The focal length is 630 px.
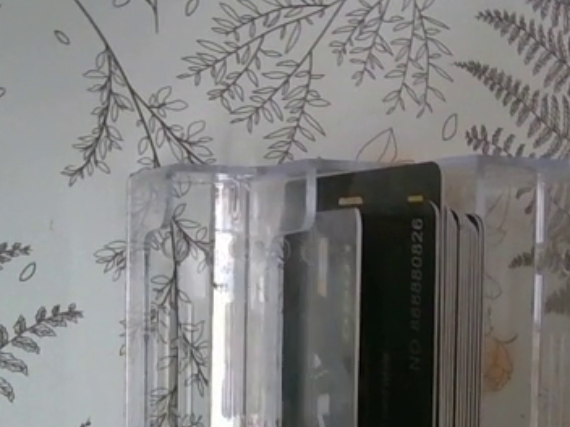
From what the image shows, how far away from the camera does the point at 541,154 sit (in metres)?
0.206

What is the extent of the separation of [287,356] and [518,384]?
0.106 metres

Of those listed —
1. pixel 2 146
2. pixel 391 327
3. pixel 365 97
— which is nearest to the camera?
pixel 391 327

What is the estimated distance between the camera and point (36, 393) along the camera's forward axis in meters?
0.159

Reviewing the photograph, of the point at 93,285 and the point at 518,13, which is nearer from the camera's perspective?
the point at 93,285

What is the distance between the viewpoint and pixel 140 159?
16.8 centimetres

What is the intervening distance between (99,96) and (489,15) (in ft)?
0.403

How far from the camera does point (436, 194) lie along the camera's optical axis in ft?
0.354

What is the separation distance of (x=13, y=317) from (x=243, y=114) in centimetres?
7.8

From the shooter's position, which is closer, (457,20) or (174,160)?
(174,160)

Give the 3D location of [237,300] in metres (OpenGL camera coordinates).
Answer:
(-0.013, -0.023, -0.172)

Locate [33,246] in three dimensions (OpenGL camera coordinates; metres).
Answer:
(-0.061, -0.008, -0.159)

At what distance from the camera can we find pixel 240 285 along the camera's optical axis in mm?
172

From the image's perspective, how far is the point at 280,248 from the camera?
13.7 cm

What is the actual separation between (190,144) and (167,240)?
0.026 m

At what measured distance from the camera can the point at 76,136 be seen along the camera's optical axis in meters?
0.163

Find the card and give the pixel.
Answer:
(336, 343)

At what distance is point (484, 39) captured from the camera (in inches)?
7.89
